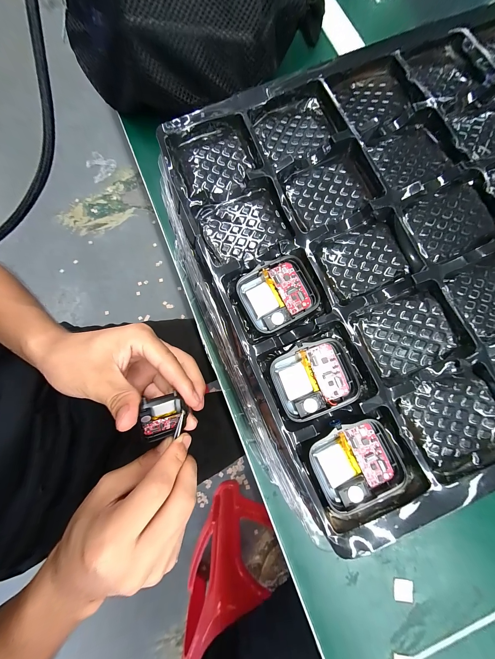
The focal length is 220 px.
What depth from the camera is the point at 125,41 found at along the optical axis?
21.6 cm

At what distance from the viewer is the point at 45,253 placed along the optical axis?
3.134 feet

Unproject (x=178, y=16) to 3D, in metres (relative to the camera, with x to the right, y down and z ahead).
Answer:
(-0.065, -0.295, 0.210)

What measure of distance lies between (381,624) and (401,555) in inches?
2.09

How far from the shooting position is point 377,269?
0.134 meters

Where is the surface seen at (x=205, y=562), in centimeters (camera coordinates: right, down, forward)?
(-15.7, 87.3, 83.5)

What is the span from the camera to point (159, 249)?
3.314 ft

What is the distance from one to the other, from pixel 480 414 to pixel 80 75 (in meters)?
1.396

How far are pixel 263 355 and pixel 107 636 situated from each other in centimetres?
141.9

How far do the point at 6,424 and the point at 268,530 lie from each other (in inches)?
37.58

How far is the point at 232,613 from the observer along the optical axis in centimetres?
45.6

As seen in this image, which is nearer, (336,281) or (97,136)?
(336,281)

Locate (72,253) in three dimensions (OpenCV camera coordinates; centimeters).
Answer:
(-77.1, -33.4, 98.4)

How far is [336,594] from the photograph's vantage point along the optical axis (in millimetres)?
191

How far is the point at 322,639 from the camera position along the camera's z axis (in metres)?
0.185

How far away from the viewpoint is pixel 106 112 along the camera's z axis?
932 millimetres

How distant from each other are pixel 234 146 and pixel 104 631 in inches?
59.57

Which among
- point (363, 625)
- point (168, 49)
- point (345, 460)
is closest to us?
point (345, 460)

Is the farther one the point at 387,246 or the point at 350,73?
the point at 350,73

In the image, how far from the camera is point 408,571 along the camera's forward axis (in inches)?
7.56

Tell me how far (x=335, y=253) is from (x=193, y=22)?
277 millimetres

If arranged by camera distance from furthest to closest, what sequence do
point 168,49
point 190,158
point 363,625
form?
point 168,49 > point 363,625 > point 190,158
